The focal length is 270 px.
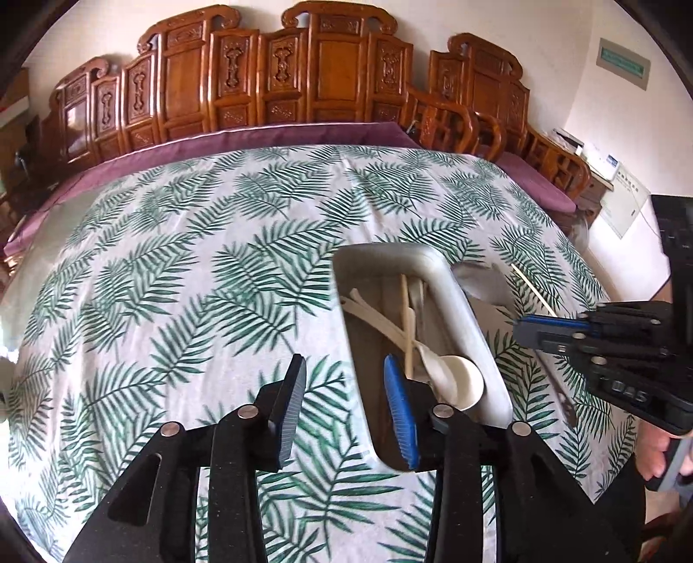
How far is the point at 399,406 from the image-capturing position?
0.317ft

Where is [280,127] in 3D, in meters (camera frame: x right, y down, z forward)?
(-0.270, -0.687, 0.920)

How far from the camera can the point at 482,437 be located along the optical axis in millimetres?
70

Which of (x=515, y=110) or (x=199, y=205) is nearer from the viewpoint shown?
(x=199, y=205)

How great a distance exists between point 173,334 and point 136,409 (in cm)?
9.1

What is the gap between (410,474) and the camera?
18.4 centimetres

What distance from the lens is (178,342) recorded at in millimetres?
233

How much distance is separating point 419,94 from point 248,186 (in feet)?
3.061

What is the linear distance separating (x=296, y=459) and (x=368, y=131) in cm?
113.4

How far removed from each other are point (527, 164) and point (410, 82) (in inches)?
30.15

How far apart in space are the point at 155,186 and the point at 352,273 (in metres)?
0.463

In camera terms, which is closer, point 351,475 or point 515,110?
point 351,475

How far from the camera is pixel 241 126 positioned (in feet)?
3.146

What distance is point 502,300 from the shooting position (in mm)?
315

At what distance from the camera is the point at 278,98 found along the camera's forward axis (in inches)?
35.67

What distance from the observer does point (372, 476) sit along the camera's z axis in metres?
0.181

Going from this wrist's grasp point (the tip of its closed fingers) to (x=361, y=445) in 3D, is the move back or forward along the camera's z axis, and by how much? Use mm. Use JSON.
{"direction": "forward", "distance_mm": 66}

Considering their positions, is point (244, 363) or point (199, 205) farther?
point (199, 205)

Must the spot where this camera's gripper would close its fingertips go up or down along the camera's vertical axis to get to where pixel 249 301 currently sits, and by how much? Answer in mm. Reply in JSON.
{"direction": "up", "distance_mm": 28}

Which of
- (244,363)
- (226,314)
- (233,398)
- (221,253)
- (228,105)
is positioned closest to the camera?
(233,398)

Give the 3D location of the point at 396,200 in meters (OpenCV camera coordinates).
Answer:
(0.086, -0.159, 0.427)

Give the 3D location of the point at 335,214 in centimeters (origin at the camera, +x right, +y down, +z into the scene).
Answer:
(-1.6, -12.0, 38.4)

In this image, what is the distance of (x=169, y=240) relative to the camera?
1.055 feet

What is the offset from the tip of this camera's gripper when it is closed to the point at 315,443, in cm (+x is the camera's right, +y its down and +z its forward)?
(-2.5, 8.8, 6.5)

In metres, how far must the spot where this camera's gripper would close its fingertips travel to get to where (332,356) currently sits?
0.119

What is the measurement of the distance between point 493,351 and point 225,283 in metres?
0.317

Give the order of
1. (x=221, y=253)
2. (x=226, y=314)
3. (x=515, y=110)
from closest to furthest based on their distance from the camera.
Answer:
1. (x=226, y=314)
2. (x=221, y=253)
3. (x=515, y=110)
